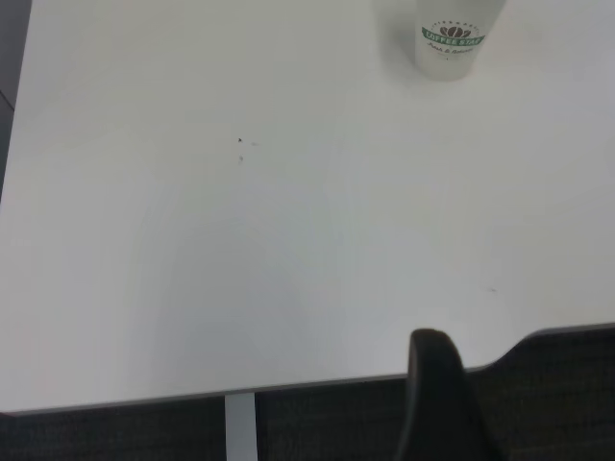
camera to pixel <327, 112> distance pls 57.8 cm
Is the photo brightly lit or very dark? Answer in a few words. Fairly well lit
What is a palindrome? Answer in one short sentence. A palindrome is a word or phrase that reads the same forwards and backwards.
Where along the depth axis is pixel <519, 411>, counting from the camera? 132.3 cm
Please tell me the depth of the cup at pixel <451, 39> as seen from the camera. 53.5 cm
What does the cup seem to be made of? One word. Paper
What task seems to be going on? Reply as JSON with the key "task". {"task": "unclear, possibly reaching for a cup on a table"}
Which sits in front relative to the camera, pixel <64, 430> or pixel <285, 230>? Pixel <285, 230>
